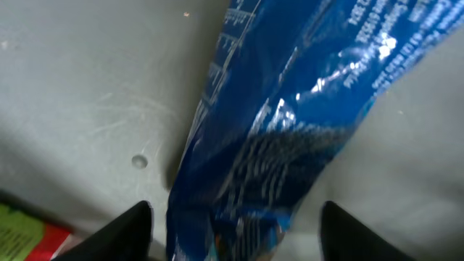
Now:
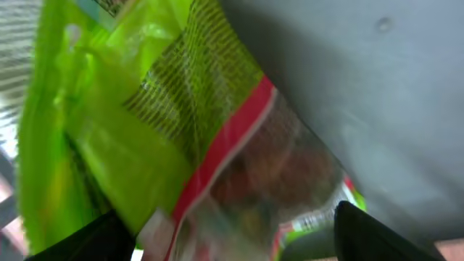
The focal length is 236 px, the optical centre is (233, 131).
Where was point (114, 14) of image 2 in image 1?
out of view
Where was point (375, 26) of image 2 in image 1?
[136, 161]
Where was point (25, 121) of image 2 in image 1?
out of view
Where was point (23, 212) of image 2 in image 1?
out of view
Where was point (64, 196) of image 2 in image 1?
out of view
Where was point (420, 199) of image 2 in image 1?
out of view
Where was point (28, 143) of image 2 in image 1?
out of view
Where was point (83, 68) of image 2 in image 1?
out of view
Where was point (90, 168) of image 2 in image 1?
out of view
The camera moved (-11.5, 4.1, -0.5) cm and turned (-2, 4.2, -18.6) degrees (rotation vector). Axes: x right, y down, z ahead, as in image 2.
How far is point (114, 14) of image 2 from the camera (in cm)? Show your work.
Match in image 1: out of view, so can't triangulate
Depth ≈ 9.0 cm
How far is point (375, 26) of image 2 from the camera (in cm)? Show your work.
Match in image 1: (136, 161)
Lens distortion: small
Without the rotation = (136, 161) rotated by (2, -4.2, 18.6) degrees = (112, 117)
Parallax in x = 112 − 375 = -263 px
Pixels from centre = 112 − 233 = -121 px
Depth = (focal length × move right − pixels from centre × move ahead) ÷ parallax = (236 × (-11.5) − (-121) × (-0.5)) ÷ (-263) = (-2714 − 60.5) ÷ (-263) = -2774.5 ÷ (-263) = 10.5 cm
